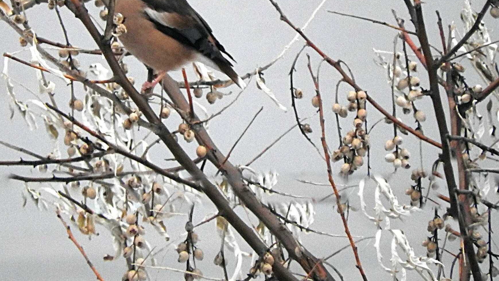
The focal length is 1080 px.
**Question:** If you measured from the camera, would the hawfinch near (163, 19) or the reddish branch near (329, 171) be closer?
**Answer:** reddish branch

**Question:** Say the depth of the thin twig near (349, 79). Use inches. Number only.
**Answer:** 36.2

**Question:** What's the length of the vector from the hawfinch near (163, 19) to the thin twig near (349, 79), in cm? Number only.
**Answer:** 22.4

